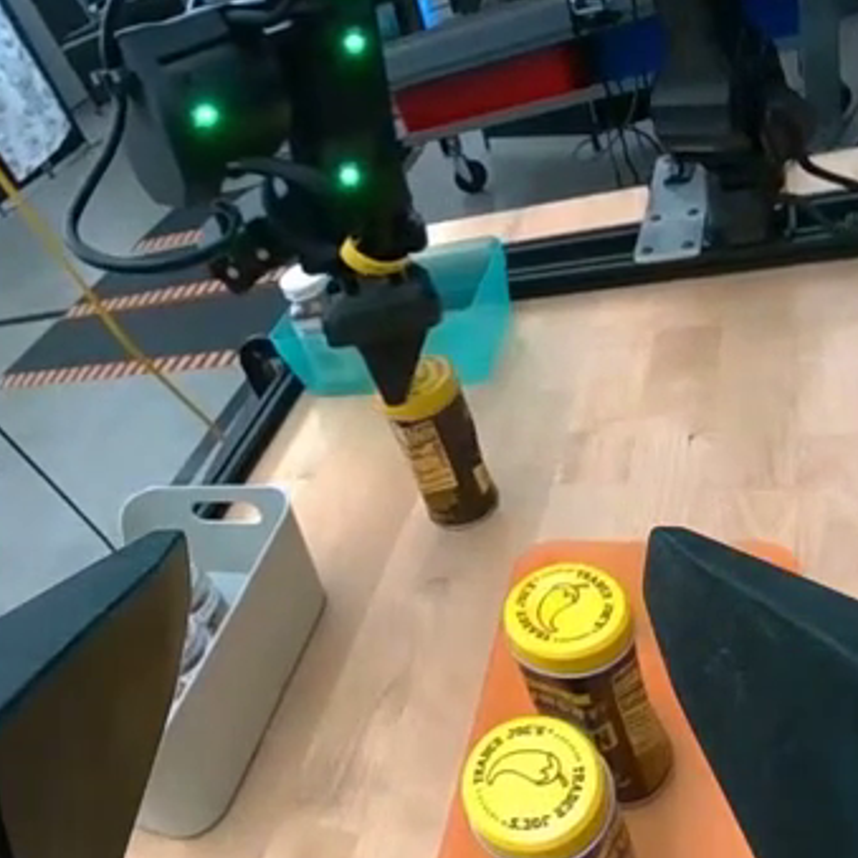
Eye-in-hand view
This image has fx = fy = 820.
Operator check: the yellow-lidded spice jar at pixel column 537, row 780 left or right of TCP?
right
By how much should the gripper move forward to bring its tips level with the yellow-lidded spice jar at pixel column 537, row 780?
around 12.0 cm
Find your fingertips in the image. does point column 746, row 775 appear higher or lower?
lower
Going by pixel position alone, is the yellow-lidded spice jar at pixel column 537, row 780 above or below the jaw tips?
below
